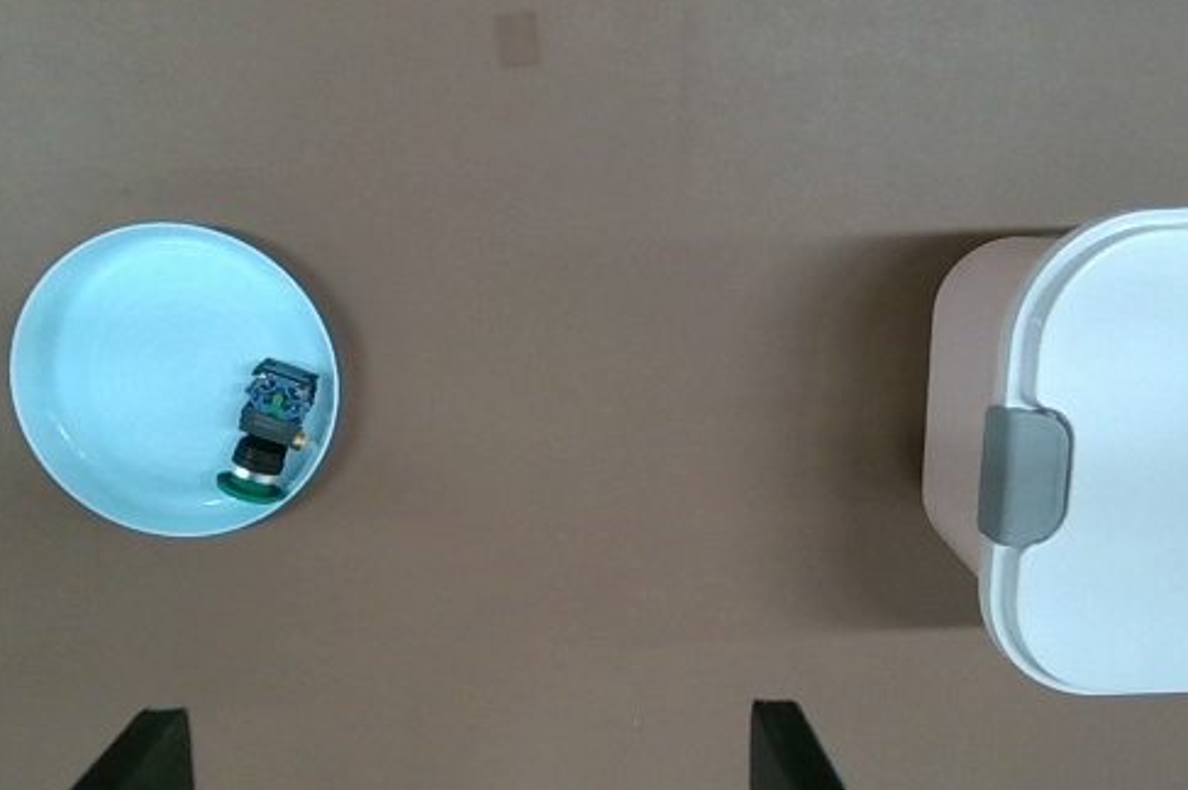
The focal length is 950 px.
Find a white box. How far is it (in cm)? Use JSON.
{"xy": [1177, 466], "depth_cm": 42.9}
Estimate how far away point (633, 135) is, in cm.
53.4
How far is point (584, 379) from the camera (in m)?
0.563
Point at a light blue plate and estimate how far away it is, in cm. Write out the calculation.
Pixel: (115, 357)
Opposite edges: (8, 380), (340, 380)
Apparent size = 340 − 8 = 332 px
Actual size ≈ 18.7 cm
Distance from the camera = focal length × actual size ÷ apparent size = 950 × 18.7 ÷ 332 = 53.5 cm
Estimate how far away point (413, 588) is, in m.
0.588
